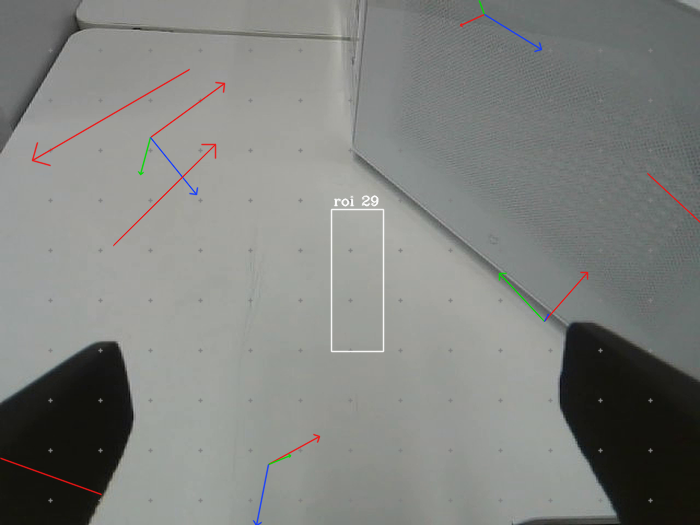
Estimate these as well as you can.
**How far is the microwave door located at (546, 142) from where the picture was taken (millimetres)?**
350

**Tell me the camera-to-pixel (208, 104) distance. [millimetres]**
582

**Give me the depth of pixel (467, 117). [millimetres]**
392

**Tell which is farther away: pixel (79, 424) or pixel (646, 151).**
pixel (646, 151)

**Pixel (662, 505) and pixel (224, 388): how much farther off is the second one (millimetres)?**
287

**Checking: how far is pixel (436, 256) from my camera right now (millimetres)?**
464

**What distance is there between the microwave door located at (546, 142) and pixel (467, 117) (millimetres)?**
64

